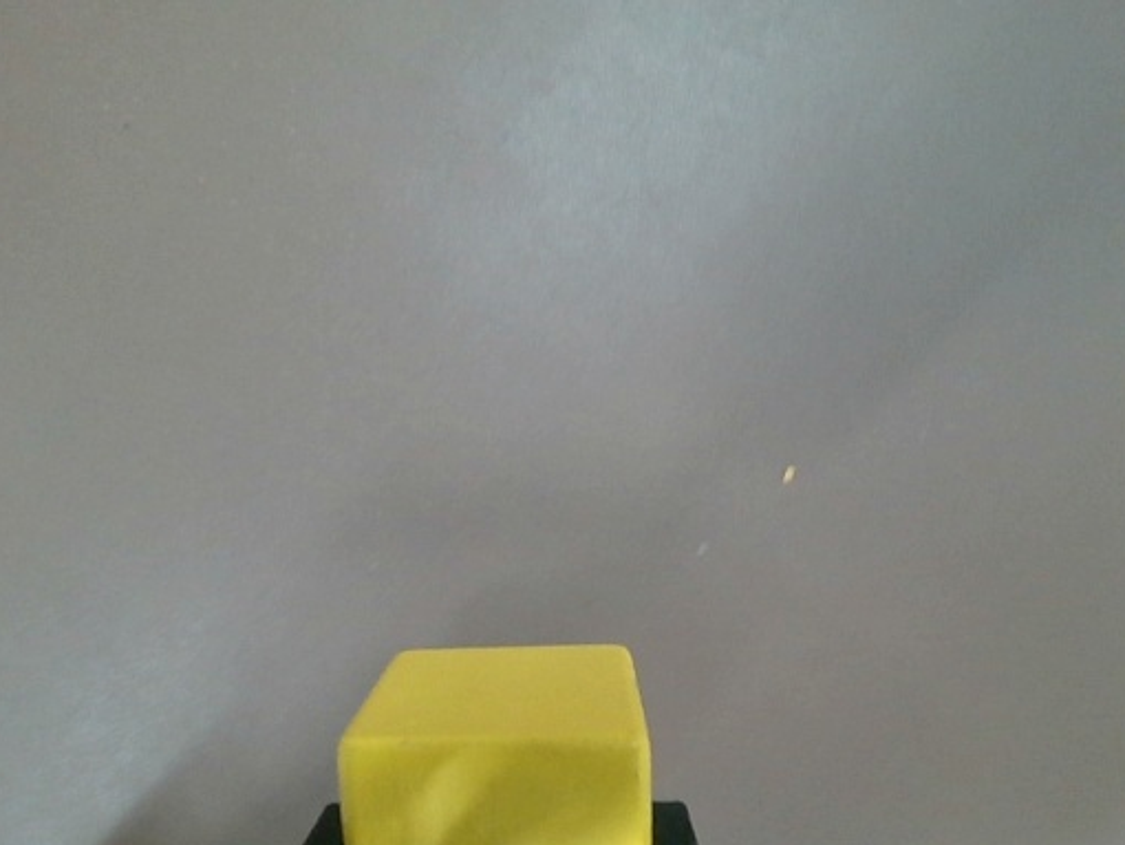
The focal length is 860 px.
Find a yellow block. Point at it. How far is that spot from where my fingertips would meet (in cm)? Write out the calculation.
Where the fingertips would meet: at (505, 843), depth ≈ 16.4 cm
Yellow block: at (495, 762), depth ≈ 13.1 cm
Ahead = object depth − fingertip depth = 13.1 − 16.4 = -3.3 cm
Right of the fingertips ≈ 0.1 cm
Down from the fingertips ≈ -2.5 cm
Total distance = √(ahead² + right² + down²) = √((-3.3)² + 0.1² + (-2.5)²) = 4.1 cm
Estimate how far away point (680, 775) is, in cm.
35.8
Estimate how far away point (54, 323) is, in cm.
31.6
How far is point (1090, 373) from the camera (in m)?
0.330
